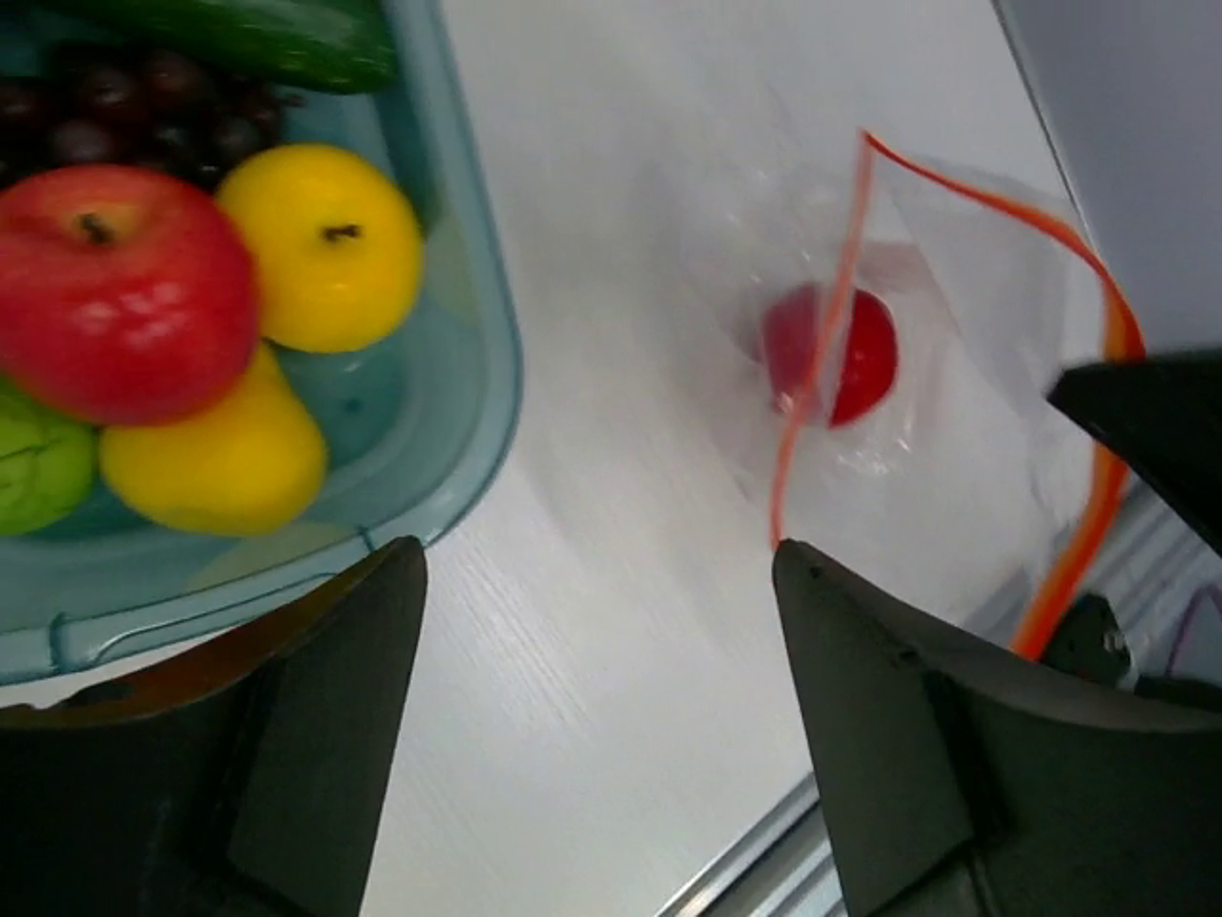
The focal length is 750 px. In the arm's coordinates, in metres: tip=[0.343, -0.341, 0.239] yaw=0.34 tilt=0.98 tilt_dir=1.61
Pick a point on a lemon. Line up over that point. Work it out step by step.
Lemon: pixel (235, 469)
Spot straight below the gripper: (451, 531)
Error right in the image ≈ -0.075 m
Error up in the image ≈ 0.022 m
Image right, in the arm's axes = (cos(yaw), sin(yaw)) = (cos(0.34), sin(0.34)) = (0.943, 0.333)
Image up, in the arm's axes = (-sin(yaw), cos(yaw)) = (-0.333, 0.943)
Move = error right · image right + error up · image up = -0.075 · (0.943, 0.333) + 0.022 · (-0.333, 0.943) = (-0.078, -0.004) m
Target = tip + move = (0.343, -0.341) + (-0.078, -0.004) = (0.265, -0.345) m
Distance to move = √((-0.078)² + (-0.004)²) = 0.078 m
Already lined up (within 0.02 m)? 0.078 ≥ 0.02, so no
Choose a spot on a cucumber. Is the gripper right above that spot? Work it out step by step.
Cucumber: pixel (333, 46)
Spot straight below the gripper: (451, 531)
Error right in the image ≈ -0.048 m
Error up in the image ≈ 0.175 m
Image right, in the arm's axes = (cos(yaw), sin(yaw)) = (cos(0.34), sin(0.34)) = (0.943, 0.333)
Image up, in the arm's axes = (-sin(yaw), cos(yaw)) = (-0.333, 0.943)
Move = error right · image right + error up · image up = -0.048 · (0.943, 0.333) + 0.175 · (-0.333, 0.943) = (-0.104, 0.149) m
Target = tip + move = (0.343, -0.341) + (-0.104, 0.149) = (0.239, -0.192) m
Distance to move = √((-0.104)² + 0.149²) = 0.182 m
Lined up (within 0.02 m)? 0.182 ≥ 0.02, so no
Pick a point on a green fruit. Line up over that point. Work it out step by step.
Green fruit: pixel (48, 449)
Spot straight below the gripper: (451, 531)
Error right in the image ≈ -0.133 m
Error up in the image ≈ 0.027 m
Image right, in the arm's axes = (cos(yaw), sin(yaw)) = (cos(0.34), sin(0.34)) = (0.943, 0.333)
Image up, in the arm's axes = (-sin(yaw), cos(yaw)) = (-0.333, 0.943)
Move = error right · image right + error up · image up = -0.133 · (0.943, 0.333) + 0.027 · (-0.333, 0.943) = (-0.134, -0.019) m
Target = tip + move = (0.343, -0.341) + (-0.134, -0.019) = (0.209, -0.360) m
Distance to move = √((-0.134)² + (-0.019)²) = 0.135 m
Already lined up (within 0.02 m)? 0.135 ≥ 0.02, so no
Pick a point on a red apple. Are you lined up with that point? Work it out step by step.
Red apple: pixel (128, 306)
Spot straight below the gripper: (451, 531)
Error right in the image ≈ -0.101 m
Error up in the image ≈ 0.065 m
Image right, in the arm's axes = (cos(yaw), sin(yaw)) = (cos(0.34), sin(0.34)) = (0.943, 0.333)
Image up, in the arm's axes = (-sin(yaw), cos(yaw)) = (-0.333, 0.943)
Move = error right · image right + error up · image up = -0.101 · (0.943, 0.333) + 0.065 · (-0.333, 0.943) = (-0.117, 0.028) m
Target = tip + move = (0.343, -0.341) + (-0.117, 0.028) = (0.226, -0.313) m
Distance to move = √((-0.117)² + 0.028²) = 0.120 m
Lined up (within 0.02 m)? 0.120 ≥ 0.02, so no
